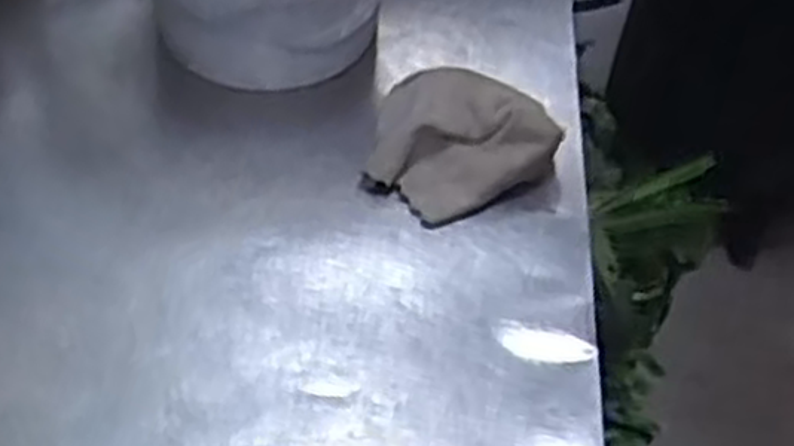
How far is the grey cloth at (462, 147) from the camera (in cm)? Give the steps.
Endpoints: (371, 147), (559, 147)
True span ~ 13.0 cm
Apparent span = 559 - 371 = 188 px
Focal length ~ 1110 px
Depth = focal length * true span / apparent span = 1110 * 13.0 / 188 = 76.8 cm
